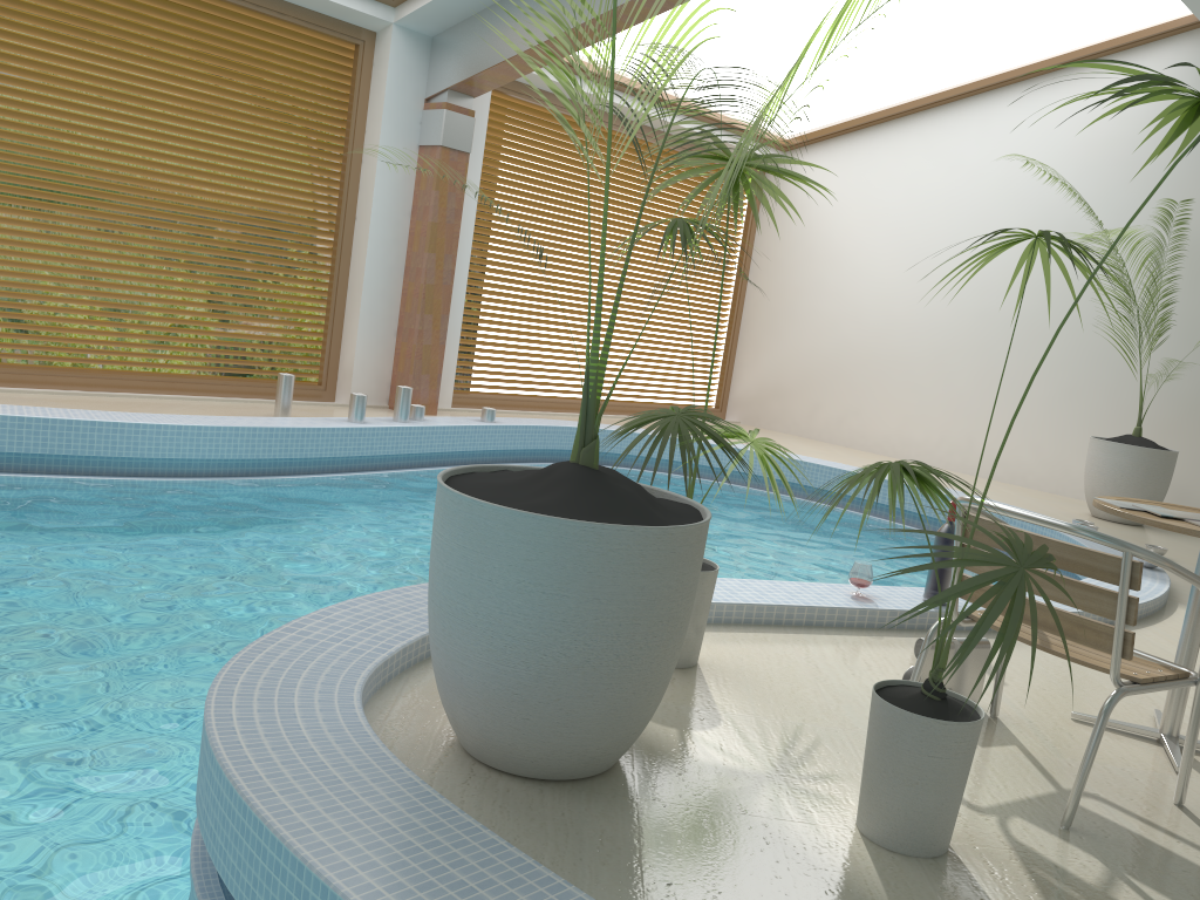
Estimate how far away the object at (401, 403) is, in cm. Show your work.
Edges: (404, 385), (400, 422)
Physical size ≈ 27.1 cm
Size in pixels = √((404 − 400)² + (422 − 385)²) = 37 px
Focal length ≈ 1040 px
Distance from the camera = focal length × physical size / size in pixels = 1040 × 27.1 / 37 = 761.7 cm
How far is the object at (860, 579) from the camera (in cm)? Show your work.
Edges: (860, 561), (860, 596)
Physical size ≈ 14.3 cm
Size in pixels = 596 − 561 = 35 px
Distance from the camera = focal length × physical size / size in pixels = 1040 × 14.3 / 35 = 424.9 cm
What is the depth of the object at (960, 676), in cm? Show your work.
Edges: (907, 672), (981, 693)
Physical size ≈ 24.9 cm
Size in pixels = √((981 − 907)² + (693 − 672)²) = 77 px
Distance from the camera = focal length × physical size / size in pixels = 1040 × 24.9 / 77 = 336.3 cm
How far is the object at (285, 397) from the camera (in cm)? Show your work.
Edges: (287, 373), (281, 416)
Physical size ≈ 31.1 cm
Size in pixels = √((287 − 281)² + (416 − 373)²) = 43 px
Distance from the camera = focal length × physical size / size in pixels = 1040 × 31.1 / 43 = 752.2 cm
